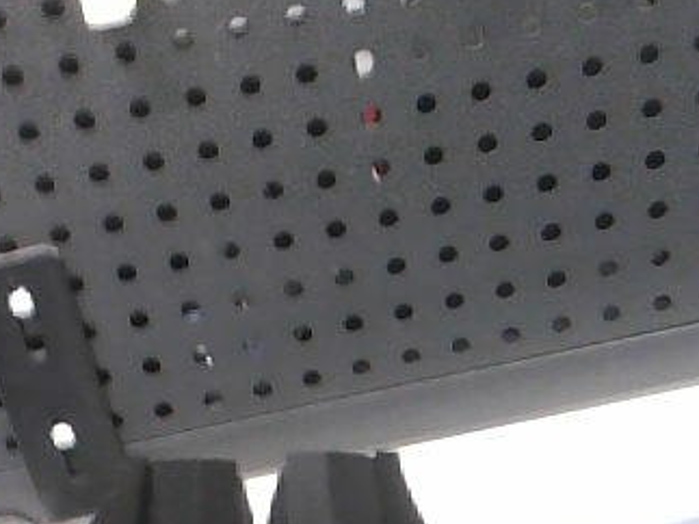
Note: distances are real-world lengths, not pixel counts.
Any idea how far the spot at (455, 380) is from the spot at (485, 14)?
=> Approximately 11.3 centimeters
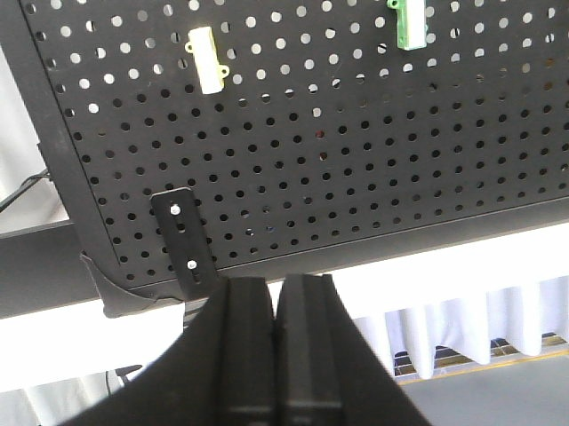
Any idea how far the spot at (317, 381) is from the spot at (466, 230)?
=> Approximately 30.0 centimeters
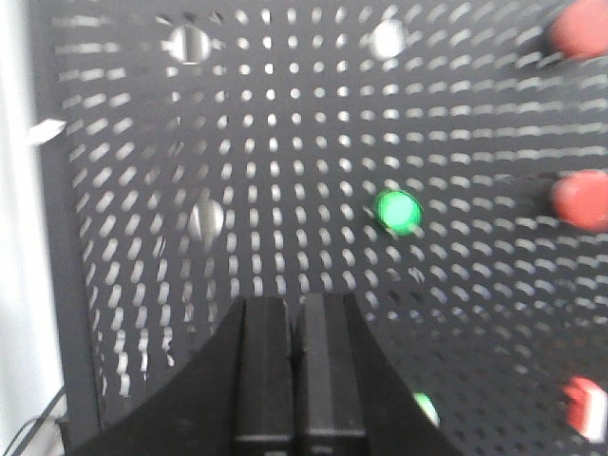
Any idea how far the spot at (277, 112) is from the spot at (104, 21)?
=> Approximately 11.8 centimeters
